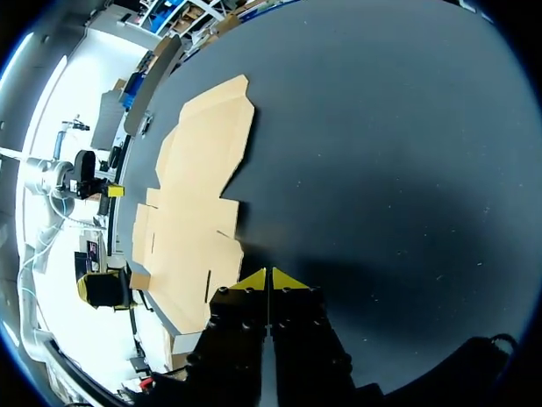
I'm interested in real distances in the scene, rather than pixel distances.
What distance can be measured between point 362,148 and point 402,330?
0.140 metres

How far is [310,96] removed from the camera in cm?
15.5

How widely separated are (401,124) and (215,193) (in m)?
0.200

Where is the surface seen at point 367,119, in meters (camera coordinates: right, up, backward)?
(0.077, 0.067, -0.123)

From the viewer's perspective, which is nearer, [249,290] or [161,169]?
[249,290]

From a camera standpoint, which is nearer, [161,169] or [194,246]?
[194,246]

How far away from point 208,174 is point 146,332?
12.857 feet

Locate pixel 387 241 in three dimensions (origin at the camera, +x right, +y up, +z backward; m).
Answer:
(0.078, -0.026, -0.105)

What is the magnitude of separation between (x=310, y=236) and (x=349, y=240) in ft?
0.099

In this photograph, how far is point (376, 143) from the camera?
11.7 cm

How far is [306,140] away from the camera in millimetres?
152

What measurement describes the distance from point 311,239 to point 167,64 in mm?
2380

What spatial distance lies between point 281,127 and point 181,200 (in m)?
0.183

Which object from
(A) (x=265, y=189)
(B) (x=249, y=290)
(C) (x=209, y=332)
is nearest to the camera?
(C) (x=209, y=332)

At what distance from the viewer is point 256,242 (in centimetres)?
16.6

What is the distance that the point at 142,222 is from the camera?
33.9cm

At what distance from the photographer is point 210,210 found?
209 mm

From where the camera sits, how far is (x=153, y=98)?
59.5 cm

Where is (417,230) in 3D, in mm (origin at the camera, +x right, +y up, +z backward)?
(98, -17, -93)

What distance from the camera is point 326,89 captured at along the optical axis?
14.6cm

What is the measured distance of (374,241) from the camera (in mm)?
110

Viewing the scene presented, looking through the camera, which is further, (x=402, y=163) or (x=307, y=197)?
(x=307, y=197)

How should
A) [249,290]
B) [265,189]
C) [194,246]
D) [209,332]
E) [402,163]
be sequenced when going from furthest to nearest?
[194,246] > [265,189] > [402,163] > [249,290] > [209,332]
